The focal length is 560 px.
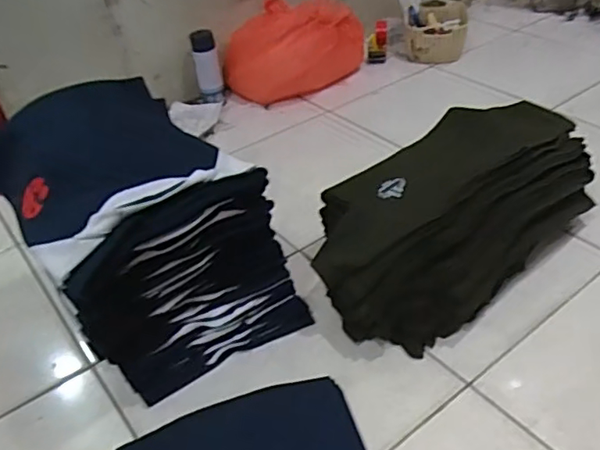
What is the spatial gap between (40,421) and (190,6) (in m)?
1.173

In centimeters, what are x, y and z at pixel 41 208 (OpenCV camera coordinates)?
(-34.8, -2.3, 77.4)

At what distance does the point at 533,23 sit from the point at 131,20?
1.431 meters

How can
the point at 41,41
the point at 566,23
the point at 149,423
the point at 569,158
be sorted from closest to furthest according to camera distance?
1. the point at 149,423
2. the point at 569,158
3. the point at 41,41
4. the point at 566,23

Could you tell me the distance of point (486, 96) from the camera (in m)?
1.664

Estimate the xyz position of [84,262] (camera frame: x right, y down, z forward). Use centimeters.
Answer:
(-24.3, 4.3, 64.7)

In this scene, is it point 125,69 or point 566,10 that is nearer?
point 125,69

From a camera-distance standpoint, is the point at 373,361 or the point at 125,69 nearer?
the point at 373,361

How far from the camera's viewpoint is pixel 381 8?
1867 mm

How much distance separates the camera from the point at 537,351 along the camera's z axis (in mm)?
834

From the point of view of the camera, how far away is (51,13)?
147.0 cm

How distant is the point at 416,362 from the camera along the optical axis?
0.836m

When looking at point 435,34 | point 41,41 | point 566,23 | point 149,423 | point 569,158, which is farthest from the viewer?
point 566,23

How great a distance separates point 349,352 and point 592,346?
365mm

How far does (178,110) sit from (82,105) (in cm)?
78.6

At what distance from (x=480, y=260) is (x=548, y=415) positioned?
0.784 feet

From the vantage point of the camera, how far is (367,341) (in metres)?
0.868

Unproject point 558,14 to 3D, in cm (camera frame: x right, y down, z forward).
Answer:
(98.6, -80.4, 210.9)

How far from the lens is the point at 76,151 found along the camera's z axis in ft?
2.673

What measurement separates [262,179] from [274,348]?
0.283 m

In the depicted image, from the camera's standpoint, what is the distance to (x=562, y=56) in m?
1.905

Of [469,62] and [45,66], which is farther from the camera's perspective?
[469,62]

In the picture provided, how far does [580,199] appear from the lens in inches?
41.24
